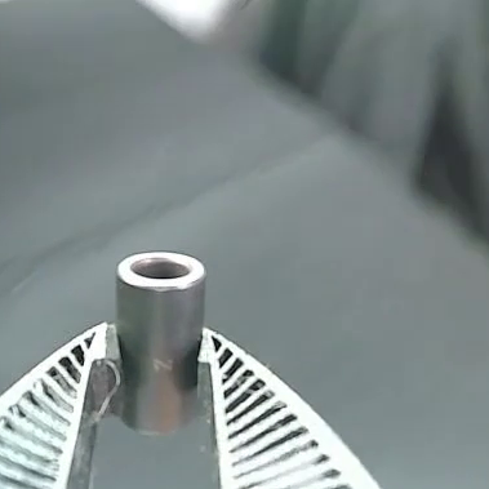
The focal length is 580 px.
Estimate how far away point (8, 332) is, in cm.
33.8
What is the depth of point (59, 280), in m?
0.371
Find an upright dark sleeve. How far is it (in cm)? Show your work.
Location: (161, 305)
Opposite edges: (156, 433), (161, 252)
Size in pixels = √((161 − 156)² + (433 − 252)²) = 181 px
Physical size ≈ 4.1 cm
Depth = focal length × physical size ÷ size in pixels = 580 × 4.1 ÷ 181 = 13.1 cm
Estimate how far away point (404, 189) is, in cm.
52.0
